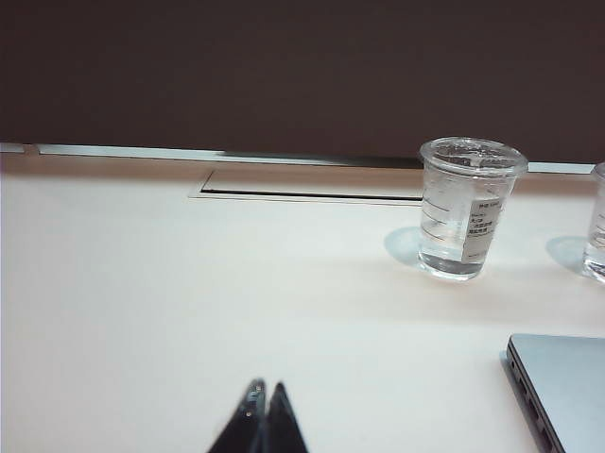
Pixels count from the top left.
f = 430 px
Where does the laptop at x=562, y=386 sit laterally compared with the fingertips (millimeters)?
Right 176 mm.
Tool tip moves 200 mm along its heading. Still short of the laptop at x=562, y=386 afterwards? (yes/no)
No.
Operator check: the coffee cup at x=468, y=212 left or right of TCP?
Right.
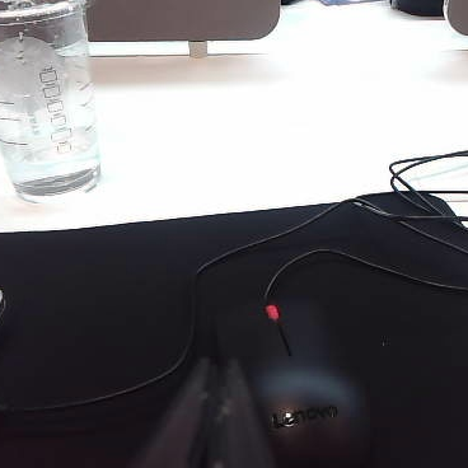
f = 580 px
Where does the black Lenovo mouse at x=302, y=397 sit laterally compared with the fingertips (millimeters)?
Right 18 mm.
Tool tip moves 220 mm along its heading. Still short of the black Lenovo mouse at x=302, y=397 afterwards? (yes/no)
No.
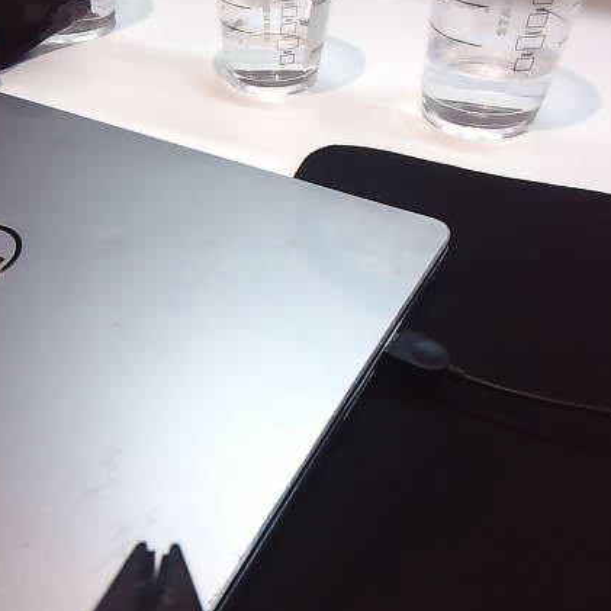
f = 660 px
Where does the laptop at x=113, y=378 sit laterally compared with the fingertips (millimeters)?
Left 29 mm.
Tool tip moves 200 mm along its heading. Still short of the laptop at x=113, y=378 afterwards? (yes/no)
No.
